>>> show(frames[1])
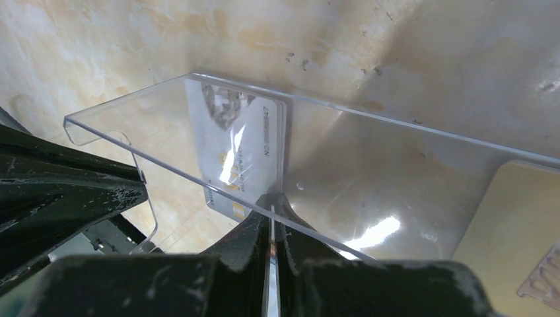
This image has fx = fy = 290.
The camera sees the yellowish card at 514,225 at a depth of 0.099 m.
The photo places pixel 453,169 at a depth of 0.100 m.
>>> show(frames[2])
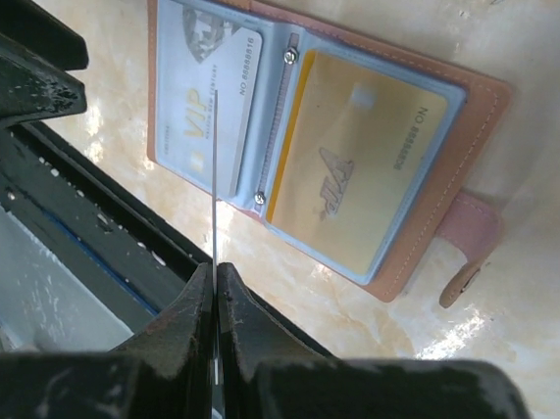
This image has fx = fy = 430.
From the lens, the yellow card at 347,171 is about 0.176 m away.
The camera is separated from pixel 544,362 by 0.178 m.
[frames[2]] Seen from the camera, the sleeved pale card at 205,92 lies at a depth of 0.198 m.
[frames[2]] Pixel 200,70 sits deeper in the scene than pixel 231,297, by 0.086 m.
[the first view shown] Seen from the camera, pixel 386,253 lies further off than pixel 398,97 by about 0.039 m.
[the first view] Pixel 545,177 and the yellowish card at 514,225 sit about 0.021 m from each other.
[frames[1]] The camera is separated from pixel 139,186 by 0.134 m.
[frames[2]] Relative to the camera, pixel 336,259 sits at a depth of 0.199 m.
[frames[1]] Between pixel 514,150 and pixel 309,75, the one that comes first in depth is pixel 514,150.
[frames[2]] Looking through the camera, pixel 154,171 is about 0.264 m away.
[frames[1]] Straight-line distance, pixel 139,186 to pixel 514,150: 0.147 m.
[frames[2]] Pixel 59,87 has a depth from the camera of 0.153 m.
